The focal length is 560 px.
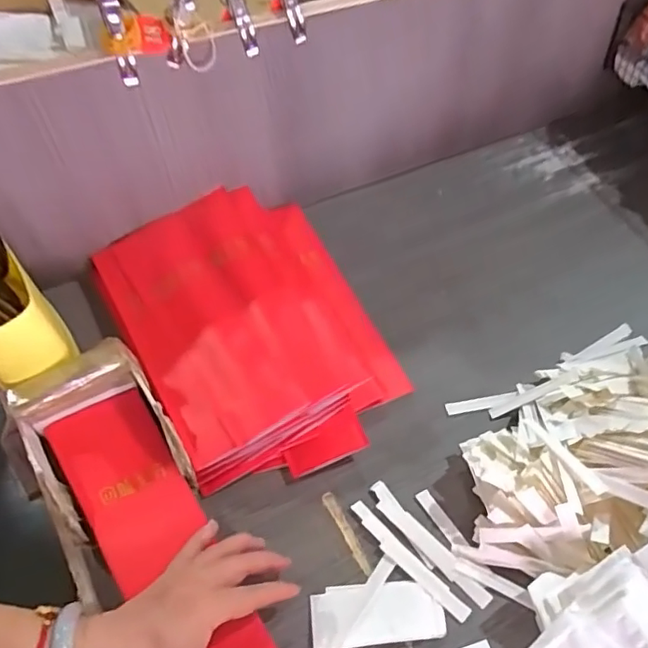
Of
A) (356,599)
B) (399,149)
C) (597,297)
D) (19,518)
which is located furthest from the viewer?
(19,518)

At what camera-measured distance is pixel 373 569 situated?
0.44 meters

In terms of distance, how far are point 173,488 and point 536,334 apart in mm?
391

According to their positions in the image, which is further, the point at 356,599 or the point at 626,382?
the point at 626,382

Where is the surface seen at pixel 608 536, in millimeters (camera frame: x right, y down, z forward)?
(221, 164, 385)

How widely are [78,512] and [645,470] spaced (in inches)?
17.79

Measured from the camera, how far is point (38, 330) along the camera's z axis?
48.2 centimetres

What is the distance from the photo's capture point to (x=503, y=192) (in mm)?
717

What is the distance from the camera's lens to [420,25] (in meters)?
0.61

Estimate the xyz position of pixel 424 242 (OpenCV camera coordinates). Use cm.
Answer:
(12.0, -8.8, 66.0)

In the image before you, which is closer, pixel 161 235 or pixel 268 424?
pixel 268 424

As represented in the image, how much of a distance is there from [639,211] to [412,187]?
0.30m

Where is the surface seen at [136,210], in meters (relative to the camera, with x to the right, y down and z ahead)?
(-0.184, -0.107, 0.630)

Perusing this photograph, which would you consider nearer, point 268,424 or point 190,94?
point 268,424

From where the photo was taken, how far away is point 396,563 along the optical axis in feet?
1.44

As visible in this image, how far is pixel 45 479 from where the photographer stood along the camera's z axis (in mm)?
450

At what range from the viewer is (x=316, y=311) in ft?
1.81

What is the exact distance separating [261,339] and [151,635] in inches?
10.54

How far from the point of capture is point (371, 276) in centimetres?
63.0

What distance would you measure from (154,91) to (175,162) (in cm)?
7.2

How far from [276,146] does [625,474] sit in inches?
18.65

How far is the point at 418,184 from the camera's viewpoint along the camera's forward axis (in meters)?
0.73

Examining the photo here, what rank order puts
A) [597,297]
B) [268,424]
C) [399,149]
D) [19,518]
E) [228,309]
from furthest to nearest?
[19,518] → [399,149] → [597,297] → [228,309] → [268,424]
